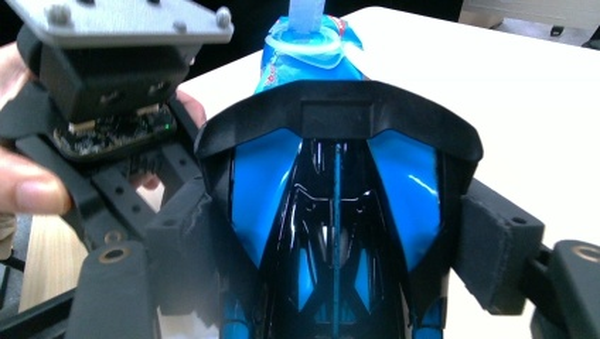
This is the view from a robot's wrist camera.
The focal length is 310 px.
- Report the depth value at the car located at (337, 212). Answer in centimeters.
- roughly 7.7 cm
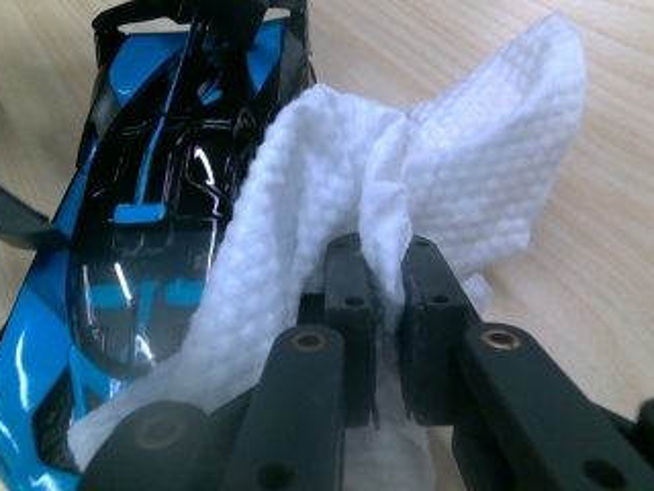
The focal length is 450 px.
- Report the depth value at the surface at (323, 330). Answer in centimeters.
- roughly 6.2 cm
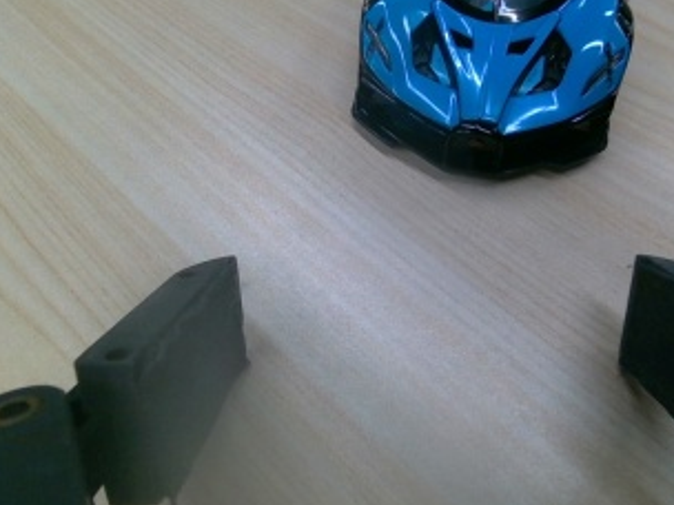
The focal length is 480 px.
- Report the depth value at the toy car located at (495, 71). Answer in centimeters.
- roughly 11.2 cm
